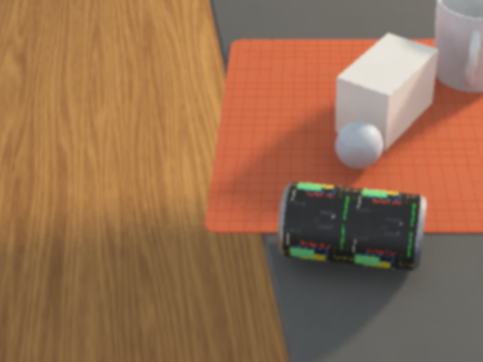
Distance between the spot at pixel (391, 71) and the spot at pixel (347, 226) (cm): 22 cm
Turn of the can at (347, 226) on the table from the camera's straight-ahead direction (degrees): 74 deg
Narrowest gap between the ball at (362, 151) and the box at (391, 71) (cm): 1 cm
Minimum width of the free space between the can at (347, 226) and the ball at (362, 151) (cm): 7 cm
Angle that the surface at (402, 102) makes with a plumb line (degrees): 0 deg
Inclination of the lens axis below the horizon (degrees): 39 deg
